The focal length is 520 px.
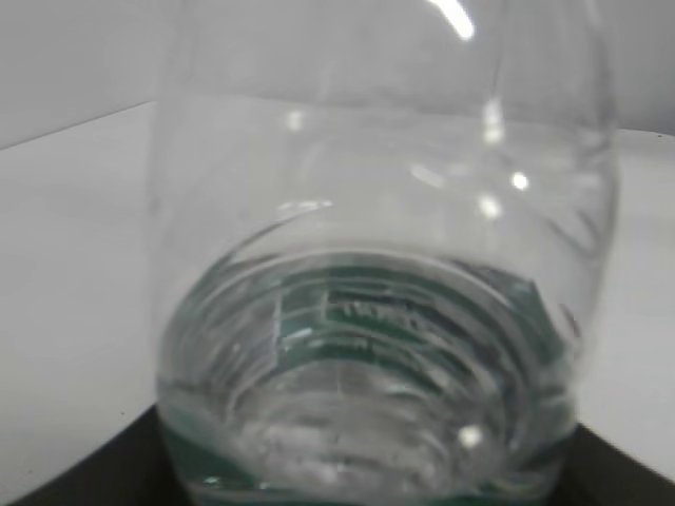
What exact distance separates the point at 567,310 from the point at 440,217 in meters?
0.105

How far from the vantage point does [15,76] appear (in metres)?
0.423

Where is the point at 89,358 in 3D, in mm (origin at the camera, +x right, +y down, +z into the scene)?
(-95, 47, 200)

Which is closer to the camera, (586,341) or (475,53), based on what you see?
(586,341)

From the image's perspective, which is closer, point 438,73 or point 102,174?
point 102,174

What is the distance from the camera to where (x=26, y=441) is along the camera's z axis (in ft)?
0.539

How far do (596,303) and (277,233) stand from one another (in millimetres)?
173

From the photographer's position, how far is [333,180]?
0.374 meters

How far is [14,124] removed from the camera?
1.412 feet

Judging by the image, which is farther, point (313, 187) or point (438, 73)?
point (438, 73)

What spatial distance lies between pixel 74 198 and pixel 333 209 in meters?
0.164

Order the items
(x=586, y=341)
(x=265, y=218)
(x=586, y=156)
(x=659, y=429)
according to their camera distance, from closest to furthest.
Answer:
(x=659, y=429) → (x=586, y=341) → (x=265, y=218) → (x=586, y=156)

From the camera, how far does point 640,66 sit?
0.506 metres

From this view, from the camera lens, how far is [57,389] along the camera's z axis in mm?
185

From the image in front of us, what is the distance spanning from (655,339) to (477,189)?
0.166m

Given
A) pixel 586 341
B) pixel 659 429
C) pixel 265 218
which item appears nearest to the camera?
pixel 659 429

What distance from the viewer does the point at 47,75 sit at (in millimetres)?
450

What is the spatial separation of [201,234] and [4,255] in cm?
9.7

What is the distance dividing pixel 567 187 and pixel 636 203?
46 millimetres

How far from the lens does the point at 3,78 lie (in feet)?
1.360

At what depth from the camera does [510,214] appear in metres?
0.339

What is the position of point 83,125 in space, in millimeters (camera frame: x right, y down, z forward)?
(-227, -98, 467)

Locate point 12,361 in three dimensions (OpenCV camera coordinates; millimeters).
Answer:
(-122, 47, 196)
